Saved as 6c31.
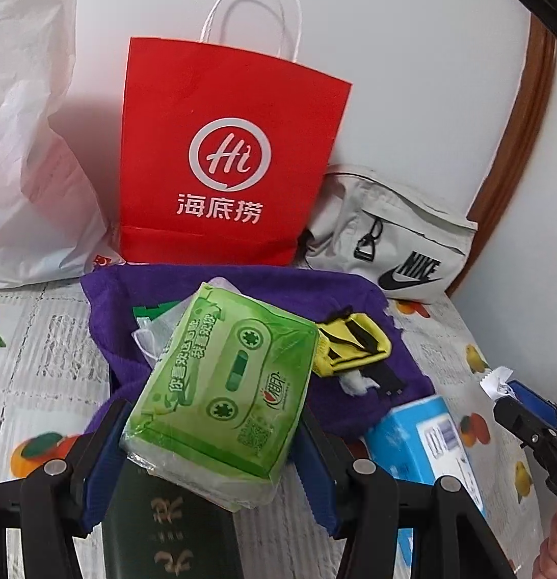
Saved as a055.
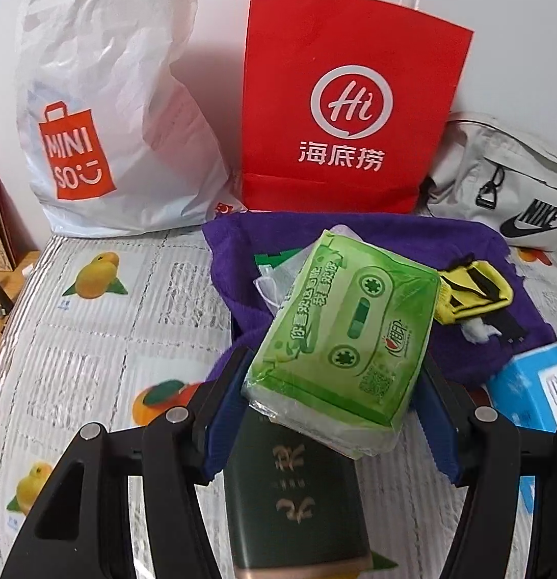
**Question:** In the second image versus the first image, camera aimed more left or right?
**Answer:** left

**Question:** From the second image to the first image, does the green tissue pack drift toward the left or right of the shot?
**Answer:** left

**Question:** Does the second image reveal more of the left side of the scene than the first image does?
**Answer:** yes

